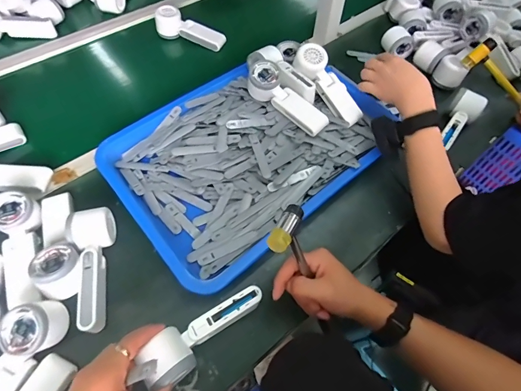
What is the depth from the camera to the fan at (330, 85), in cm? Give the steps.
Edges: (299, 47), (361, 118)
Real size across the line of sight ≈ 17.1 cm
Size in the image = √((361 − 299)² + (118 − 47)²) = 94 px
Focal length ≈ 340 px
Distance = focal length × real size / size in the image = 340 × 17.1 / 94 = 61.9 cm
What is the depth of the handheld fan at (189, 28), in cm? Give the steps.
Edges: (154, 14), (219, 51)
Real size across the line of sight ≈ 17.1 cm
Size in the image = √((219 − 154)² + (51 − 14)²) = 75 px
Distance = focal length × real size / size in the image = 340 × 17.1 / 75 = 77.5 cm
